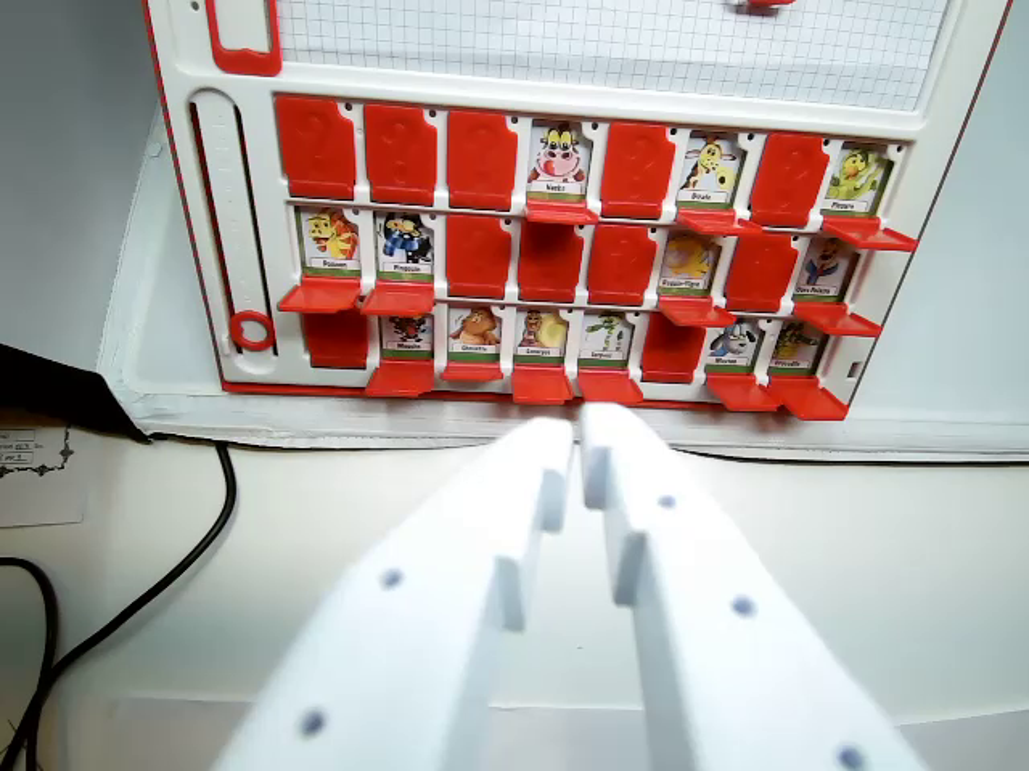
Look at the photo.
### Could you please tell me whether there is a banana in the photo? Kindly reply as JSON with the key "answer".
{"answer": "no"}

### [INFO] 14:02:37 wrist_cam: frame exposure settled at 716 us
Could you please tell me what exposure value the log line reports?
The log line reports an exposure of 716 us.

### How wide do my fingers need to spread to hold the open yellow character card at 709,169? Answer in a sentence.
The width of the open yellow character card at 709,169 is 1.0 inches.

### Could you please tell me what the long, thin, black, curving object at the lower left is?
It appears to be a black cable, lying on the pale surface.

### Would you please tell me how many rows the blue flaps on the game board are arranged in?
The flaps on the game board are actually red rather than blue, and they are arranged in three rows.

